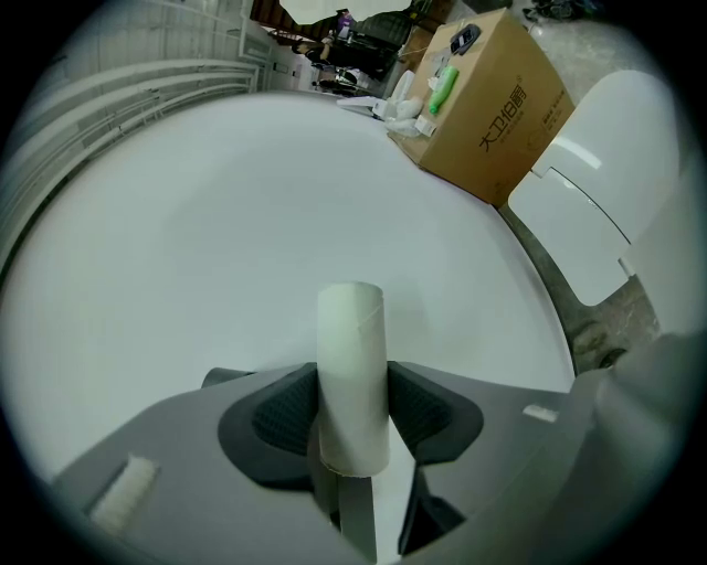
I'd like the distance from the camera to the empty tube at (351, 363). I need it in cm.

It's about 8.7 cm away.

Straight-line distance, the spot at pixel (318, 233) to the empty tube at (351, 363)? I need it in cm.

15.5 cm

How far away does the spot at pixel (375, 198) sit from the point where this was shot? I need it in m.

Roughly 0.264 m from the viewpoint.

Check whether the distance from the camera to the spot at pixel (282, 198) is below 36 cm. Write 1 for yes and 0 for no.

1

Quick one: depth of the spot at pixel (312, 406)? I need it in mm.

Roughly 86 mm from the viewpoint.

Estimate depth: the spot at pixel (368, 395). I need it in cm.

8.4 cm, roughly.

